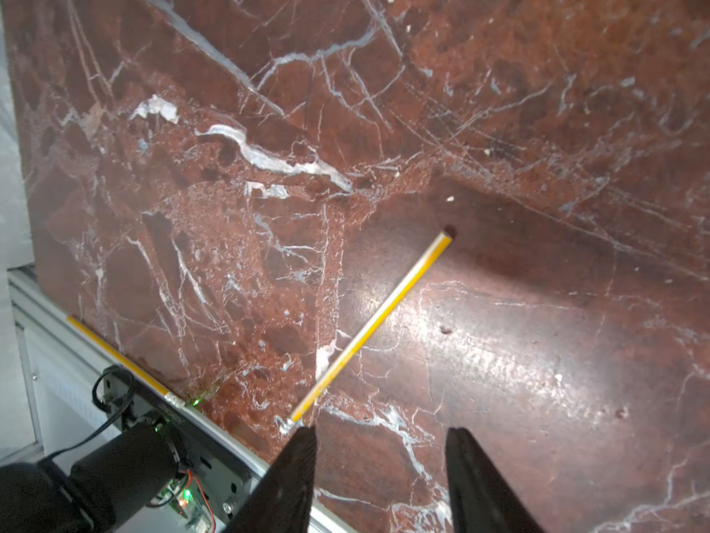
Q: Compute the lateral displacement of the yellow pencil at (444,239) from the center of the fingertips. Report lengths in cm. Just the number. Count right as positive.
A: 3
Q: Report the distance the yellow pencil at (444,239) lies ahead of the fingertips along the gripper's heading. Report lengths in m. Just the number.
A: 0.08
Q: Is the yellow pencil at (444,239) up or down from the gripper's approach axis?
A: up
